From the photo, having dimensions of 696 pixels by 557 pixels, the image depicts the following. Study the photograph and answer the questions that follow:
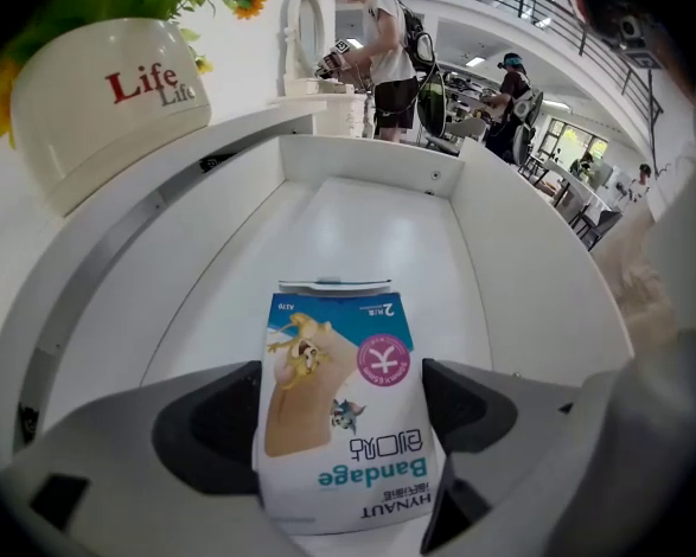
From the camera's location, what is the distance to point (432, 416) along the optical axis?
0.242ft

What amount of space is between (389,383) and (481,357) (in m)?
0.086

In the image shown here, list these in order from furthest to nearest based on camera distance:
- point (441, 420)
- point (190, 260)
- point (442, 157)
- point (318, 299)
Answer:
point (442, 157), point (190, 260), point (318, 299), point (441, 420)

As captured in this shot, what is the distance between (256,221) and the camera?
0.696 ft

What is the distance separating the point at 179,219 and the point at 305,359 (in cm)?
15.9

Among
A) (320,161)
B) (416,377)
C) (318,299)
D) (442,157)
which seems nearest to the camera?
(416,377)

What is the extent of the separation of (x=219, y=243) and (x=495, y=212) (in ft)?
0.962

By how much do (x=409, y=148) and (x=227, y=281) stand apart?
28.0 centimetres

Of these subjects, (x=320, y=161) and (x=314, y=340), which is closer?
(x=314, y=340)

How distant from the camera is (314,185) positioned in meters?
0.271

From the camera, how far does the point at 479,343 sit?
0.394 feet

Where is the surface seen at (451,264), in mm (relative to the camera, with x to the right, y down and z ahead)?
(103, -13, 166)

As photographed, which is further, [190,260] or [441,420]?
[190,260]

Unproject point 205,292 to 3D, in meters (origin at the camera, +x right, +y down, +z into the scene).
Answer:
(-0.140, 0.014, 0.147)

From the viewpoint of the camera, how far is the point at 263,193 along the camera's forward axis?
0.236 m

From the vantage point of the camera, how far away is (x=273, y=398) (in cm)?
7.6

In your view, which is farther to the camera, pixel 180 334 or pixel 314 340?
pixel 180 334

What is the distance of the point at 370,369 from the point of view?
9.0cm

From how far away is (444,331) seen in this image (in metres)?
0.125

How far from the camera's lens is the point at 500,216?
13.1 cm

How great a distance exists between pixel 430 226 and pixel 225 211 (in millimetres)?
242

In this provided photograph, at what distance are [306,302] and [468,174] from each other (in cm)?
25.3

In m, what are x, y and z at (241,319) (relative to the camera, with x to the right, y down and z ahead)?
(-0.089, 0.034, 0.133)
